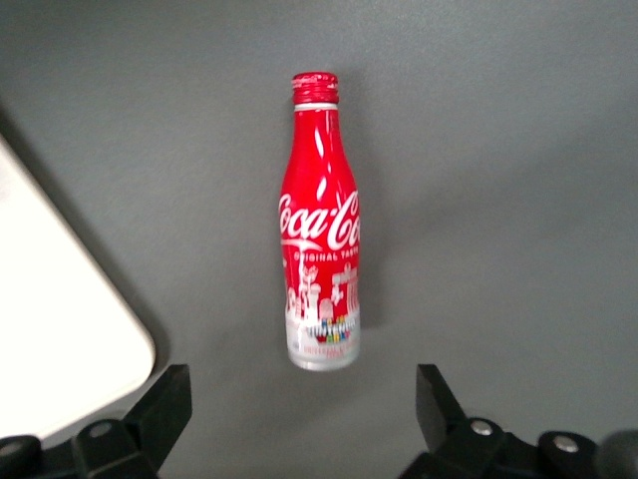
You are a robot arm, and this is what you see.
For this photo, is the bottle at 321,222 or the tray at 60,299 closer to the camera?
(1) the tray
(2) the bottle
2
Figure out the length of the bottle at 321,222.
(1) 40 centimeters
(2) 4 centimeters
(3) 18 centimeters
(4) 9 centimeters
3
Grasp planning: width of the bottle at 321,222?
(1) 5 centimeters
(2) 3 centimeters
1
